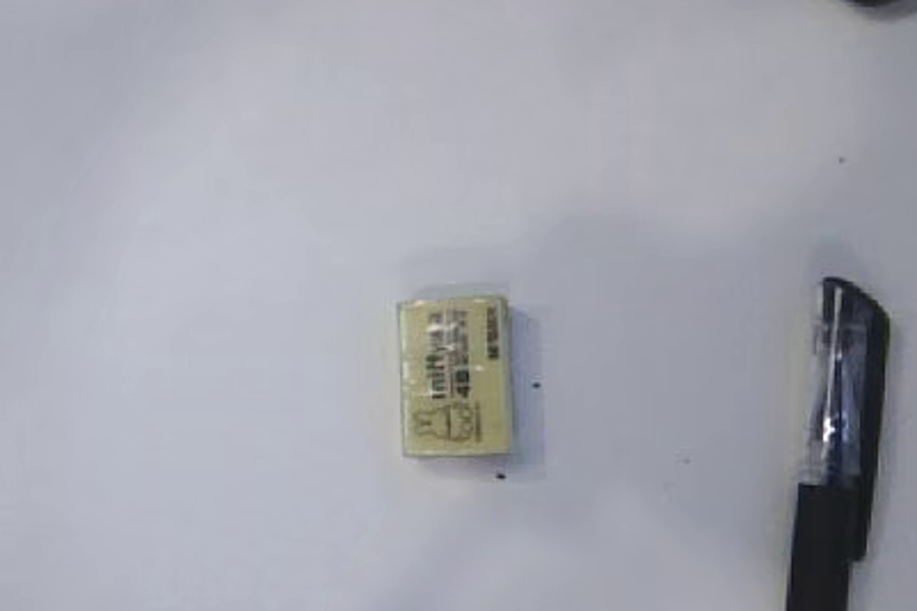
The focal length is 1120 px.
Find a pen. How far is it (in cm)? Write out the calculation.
Position in the image: (831, 465)
Edge pixels: (795, 515), (869, 524)
Apparent size = √((869 − 795)² + (524 − 515)²) = 75 px
Real size ≈ 1.3 cm
Distance = focal length × real size / apparent size = 1120 × 1.3 / 75 = 19.4 cm
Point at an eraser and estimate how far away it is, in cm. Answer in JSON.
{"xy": [456, 378], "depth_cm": 22.4}
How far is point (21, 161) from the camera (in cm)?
26.9
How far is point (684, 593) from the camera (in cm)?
22.2
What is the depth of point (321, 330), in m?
0.246
